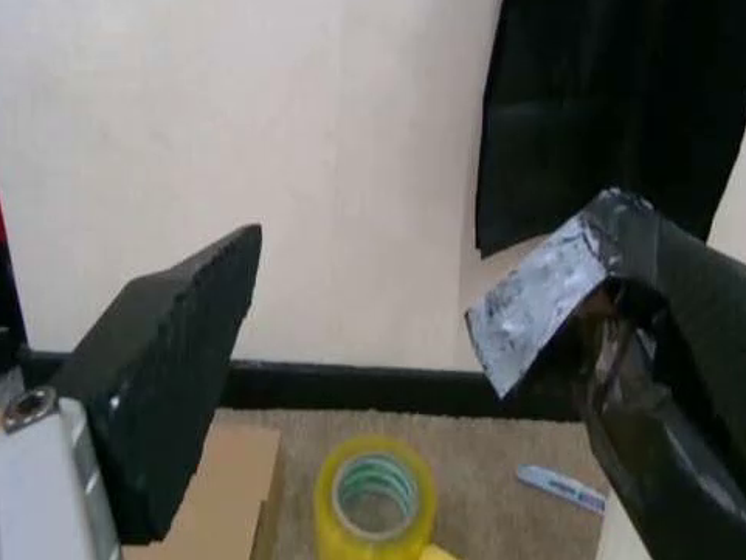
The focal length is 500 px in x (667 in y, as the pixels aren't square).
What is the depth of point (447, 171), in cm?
54.2
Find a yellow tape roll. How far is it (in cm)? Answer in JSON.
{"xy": [373, 464], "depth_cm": 54.0}
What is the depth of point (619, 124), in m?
0.521
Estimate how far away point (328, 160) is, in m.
0.524
